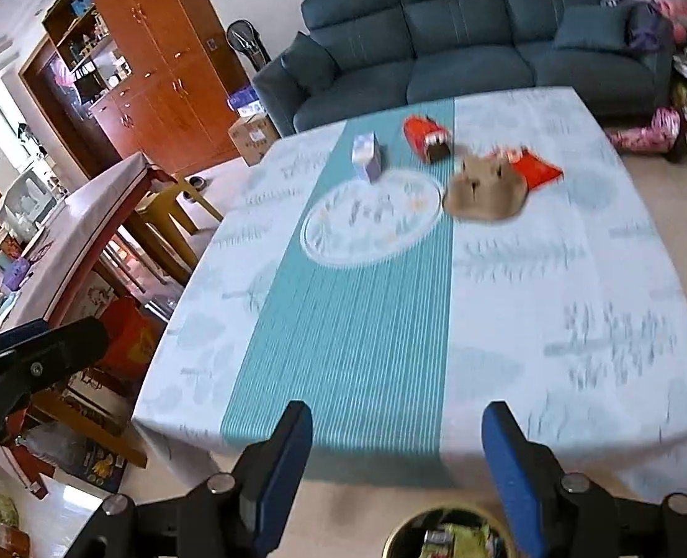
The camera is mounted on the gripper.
1. Give me the depth of point 588,27. [centimetres] Number only.
120
2. Report the depth value at point 380,367. [centimetres] Number only.
34
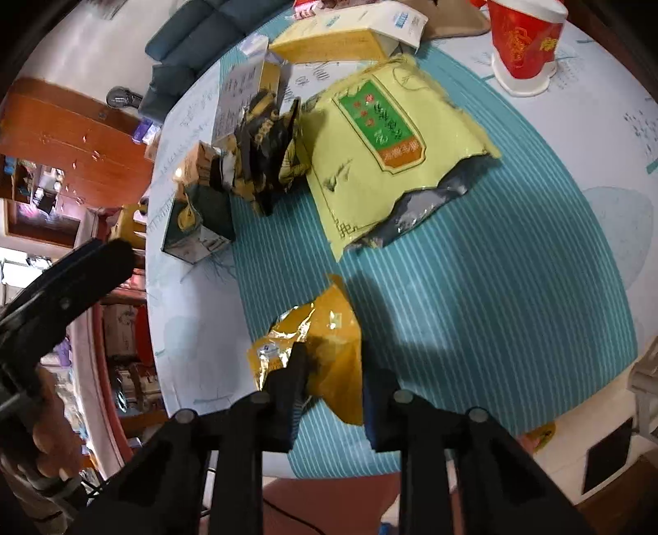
3. Give me the depth of point 386,243. [centimetres] Number only.
13
4. Report the depth value at point 300,208. [centimetres] Number only.
16
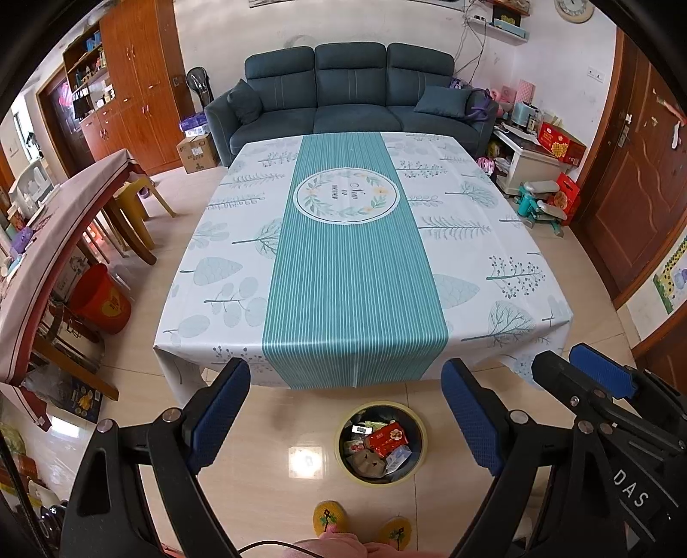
5. Give me the depth of point 153,301. [centimetres] Number only.
115
6. Report the depth value at point 389,171. [centimetres] Number only.
53
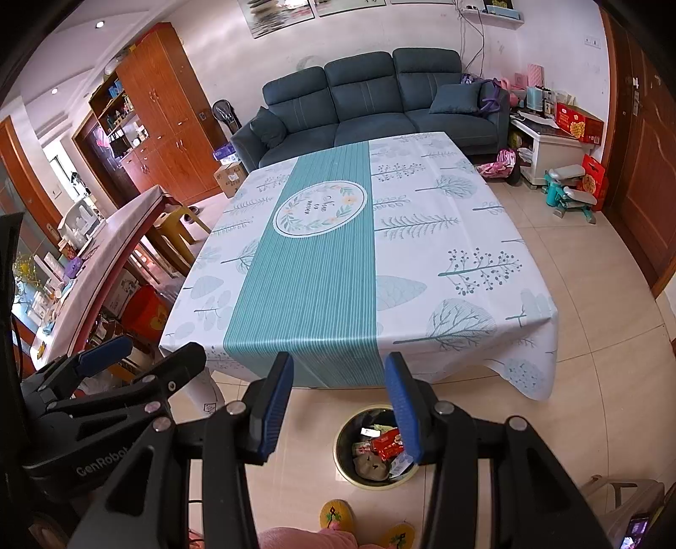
7. Give me the depth of point 545,275. [centimetres] Number only.
94
8. Report the depth value at point 138,186. [centimetres] Number only.
238
